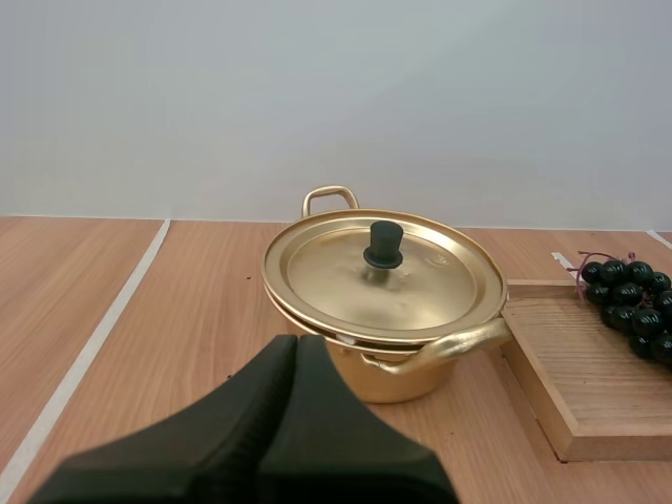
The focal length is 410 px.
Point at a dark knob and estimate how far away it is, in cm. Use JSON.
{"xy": [383, 254], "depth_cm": 27.8}
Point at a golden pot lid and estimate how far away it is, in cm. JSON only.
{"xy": [332, 272], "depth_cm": 27.8}
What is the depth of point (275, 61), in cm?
40.0
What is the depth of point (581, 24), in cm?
40.1
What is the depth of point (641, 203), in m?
0.515
